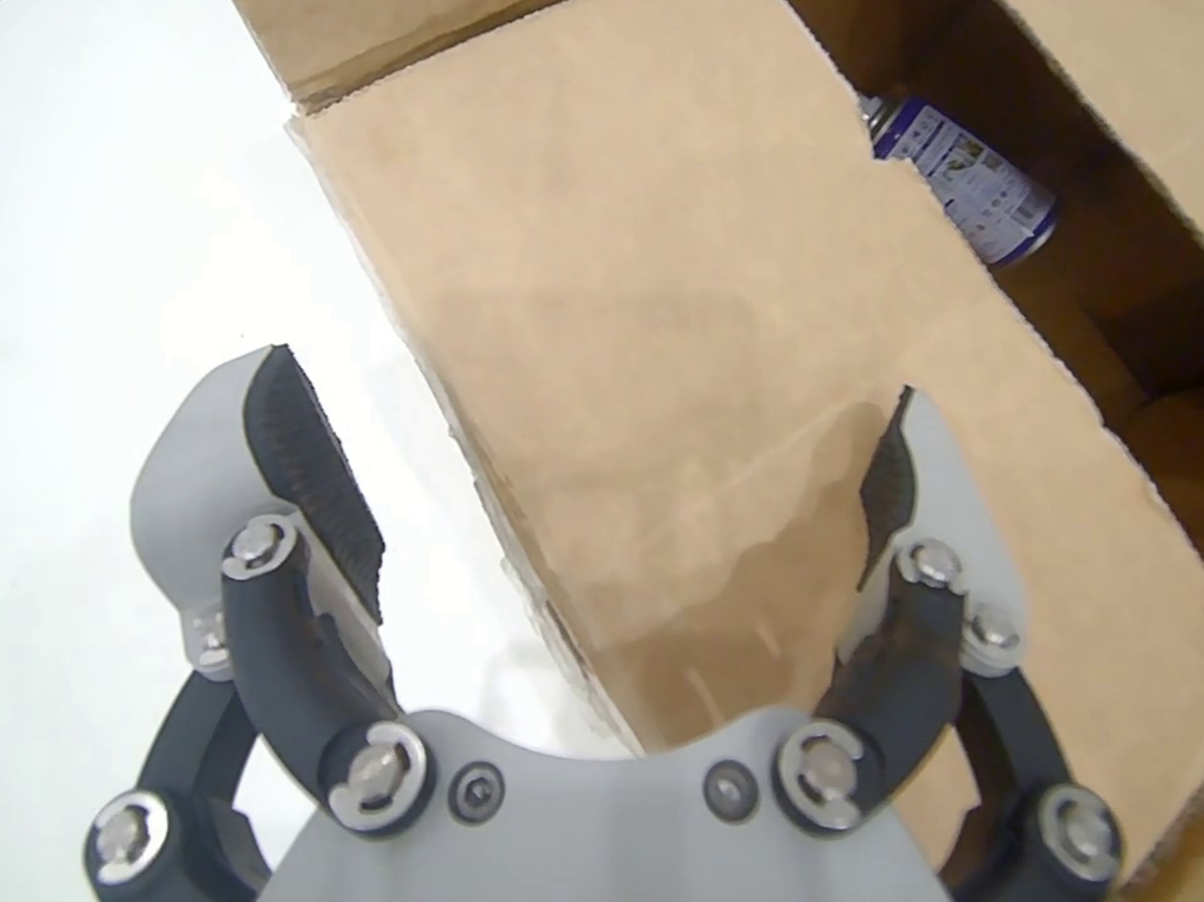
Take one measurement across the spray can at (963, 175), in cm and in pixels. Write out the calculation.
Real size ≈ 10.7 cm
Edges: (884, 98), (1037, 247)
Apparent size = √((1037 − 884)² + (247 − 98)²) = 214 px
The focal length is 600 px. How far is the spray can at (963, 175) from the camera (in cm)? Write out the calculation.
Distance = focal length × real size / apparent size = 600 × 10.7 / 214 = 30.0 cm
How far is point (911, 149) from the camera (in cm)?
29.3
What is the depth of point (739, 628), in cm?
11.5
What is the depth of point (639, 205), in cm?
14.0
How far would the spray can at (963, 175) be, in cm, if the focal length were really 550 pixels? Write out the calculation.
Distance = focal length × real size / apparent size = 550 × 10.7 / 214 = 27.5 cm
